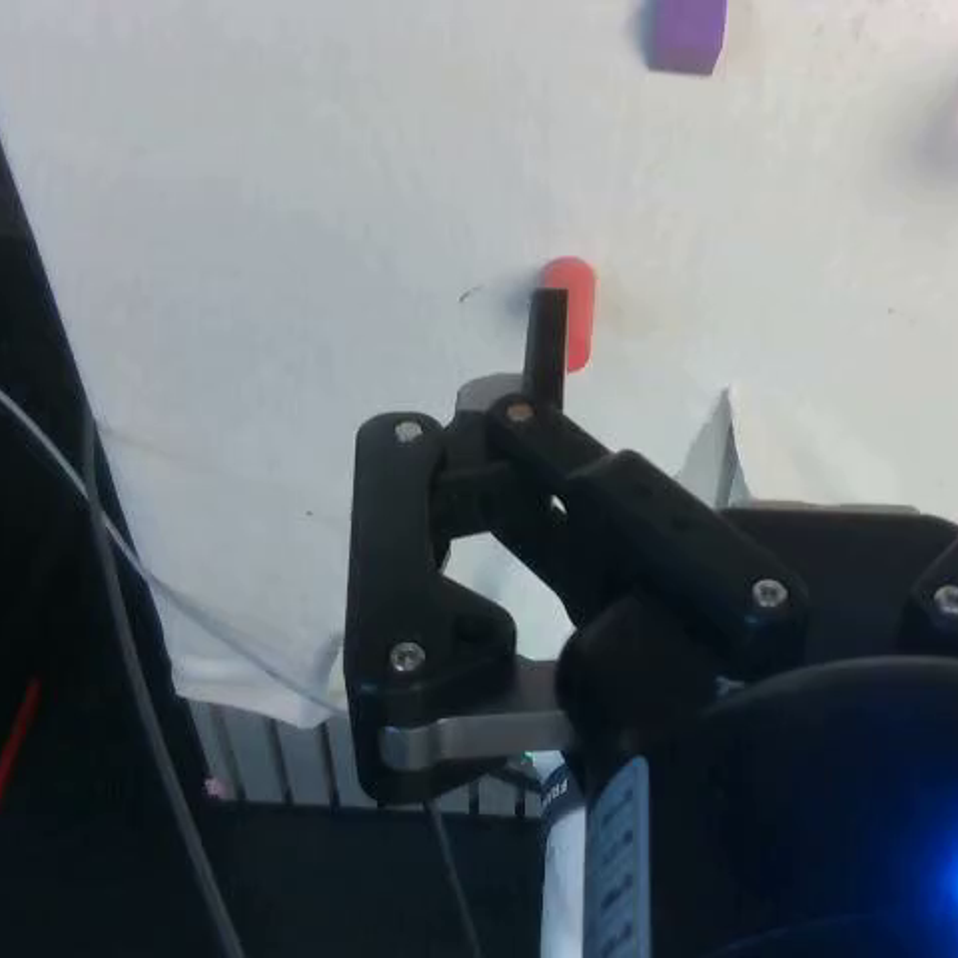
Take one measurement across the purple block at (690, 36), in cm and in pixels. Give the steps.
True size: about 2.9 cm
Opposite edges: (654, 35), (723, 38)
Apparent size = sqrt((723 - 654)^2 + (38 - 35)^2) = 69 px
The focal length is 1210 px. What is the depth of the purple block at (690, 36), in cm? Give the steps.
Distance from the camera = focal length * true size / apparent size = 1210 * 2.9 / 69 = 50.9 cm
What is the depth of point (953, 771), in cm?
11.0
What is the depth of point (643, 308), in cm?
64.8
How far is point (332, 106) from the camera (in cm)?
56.8
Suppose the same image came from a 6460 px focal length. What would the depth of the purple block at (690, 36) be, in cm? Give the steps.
Distance from the camera = focal length * true size / apparent size = 6460 * 2.9 / 69 = 271.5 cm
